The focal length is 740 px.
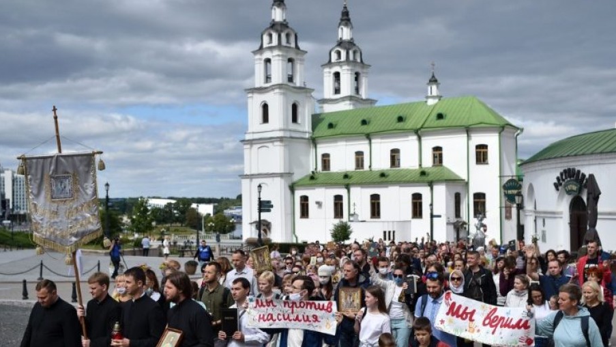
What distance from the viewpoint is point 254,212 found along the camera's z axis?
70.8m

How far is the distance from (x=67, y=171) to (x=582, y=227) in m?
32.8

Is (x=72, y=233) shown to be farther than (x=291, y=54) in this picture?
No

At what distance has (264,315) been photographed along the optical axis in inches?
371

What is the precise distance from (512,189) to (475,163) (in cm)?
1991

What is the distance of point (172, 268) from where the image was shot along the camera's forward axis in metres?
11.7

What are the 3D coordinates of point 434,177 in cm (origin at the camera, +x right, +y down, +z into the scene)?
(1073, 38, 6254)

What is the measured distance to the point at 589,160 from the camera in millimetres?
36600

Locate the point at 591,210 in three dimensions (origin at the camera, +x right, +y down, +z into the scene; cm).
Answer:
(1133, 146, 2938)

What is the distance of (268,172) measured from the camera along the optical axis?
70.2m

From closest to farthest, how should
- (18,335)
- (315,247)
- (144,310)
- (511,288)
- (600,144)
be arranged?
(144,310)
(511,288)
(18,335)
(315,247)
(600,144)

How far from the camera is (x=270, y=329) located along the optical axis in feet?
31.5

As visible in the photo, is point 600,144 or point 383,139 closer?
point 600,144

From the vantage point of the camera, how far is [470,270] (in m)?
11.8

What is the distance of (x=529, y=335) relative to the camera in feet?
28.6

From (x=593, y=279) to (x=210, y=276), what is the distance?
207 inches

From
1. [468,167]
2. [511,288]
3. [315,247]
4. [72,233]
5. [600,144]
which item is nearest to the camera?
[72,233]

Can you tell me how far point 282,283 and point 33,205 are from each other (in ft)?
15.7

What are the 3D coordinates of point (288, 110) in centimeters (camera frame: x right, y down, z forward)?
(-189, -602, 7012)

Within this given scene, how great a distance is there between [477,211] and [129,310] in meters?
55.8

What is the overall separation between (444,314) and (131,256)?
3984cm

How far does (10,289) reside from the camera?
26.3 meters

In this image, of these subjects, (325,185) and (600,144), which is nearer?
(600,144)
